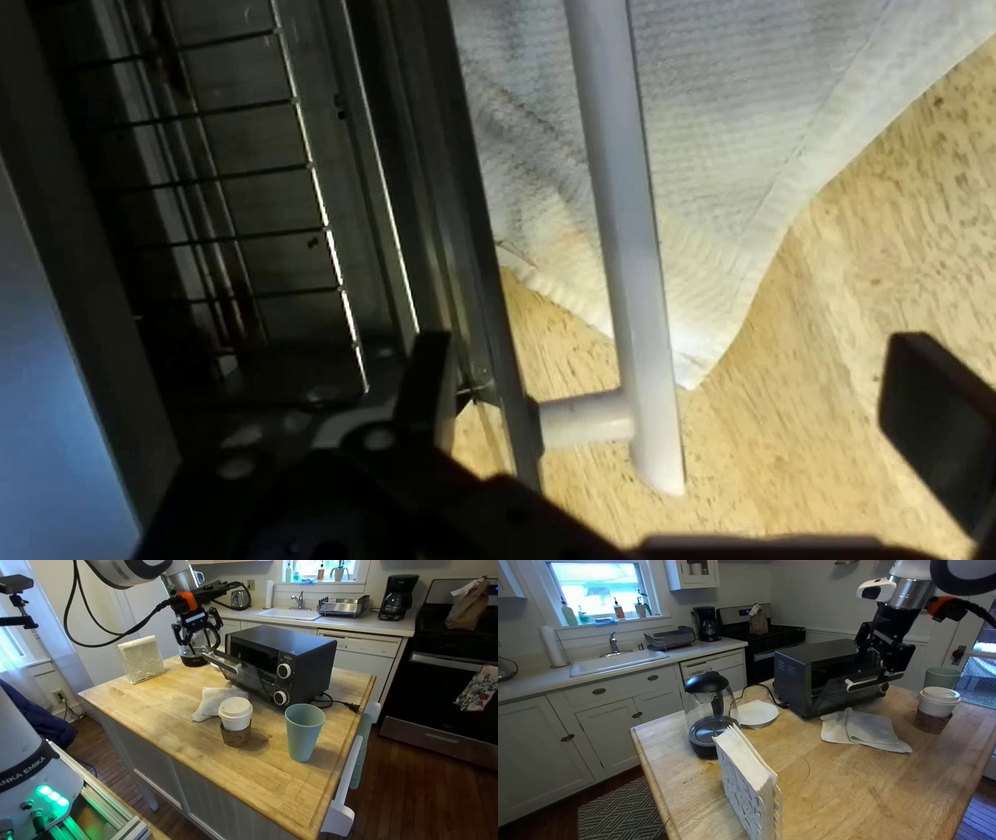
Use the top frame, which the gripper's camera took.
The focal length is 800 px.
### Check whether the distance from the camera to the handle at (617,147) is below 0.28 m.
yes

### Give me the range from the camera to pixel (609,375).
Close to 0.397 m.

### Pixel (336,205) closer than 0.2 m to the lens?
no

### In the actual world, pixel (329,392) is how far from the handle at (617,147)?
My estimate is 0.203 m.

